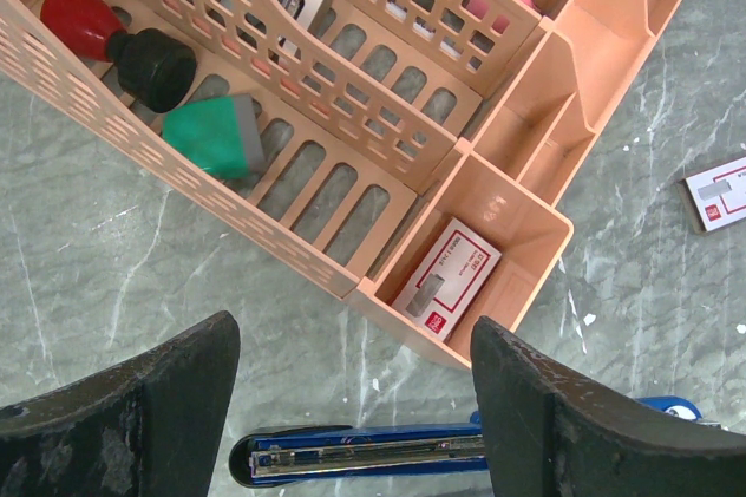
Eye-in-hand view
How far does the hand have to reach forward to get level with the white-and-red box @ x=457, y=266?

Estimated 109 mm.

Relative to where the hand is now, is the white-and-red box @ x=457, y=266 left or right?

Looks like right.

